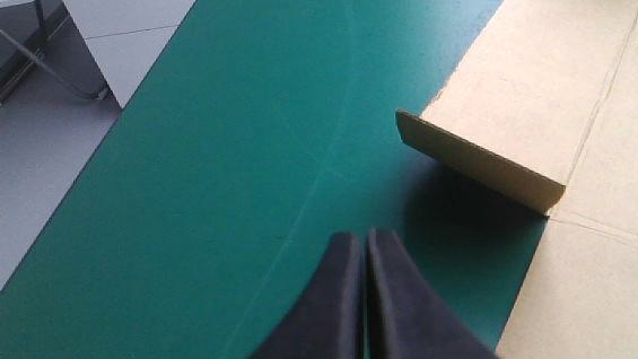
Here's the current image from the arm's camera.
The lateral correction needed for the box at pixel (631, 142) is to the right.
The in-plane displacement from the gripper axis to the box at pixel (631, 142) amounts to 6.9 inches right and 2.6 inches down.
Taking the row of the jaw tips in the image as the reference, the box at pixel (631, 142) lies above it.
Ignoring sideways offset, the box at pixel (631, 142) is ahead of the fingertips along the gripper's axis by 9.1 inches.
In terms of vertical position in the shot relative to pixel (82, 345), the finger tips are further up.
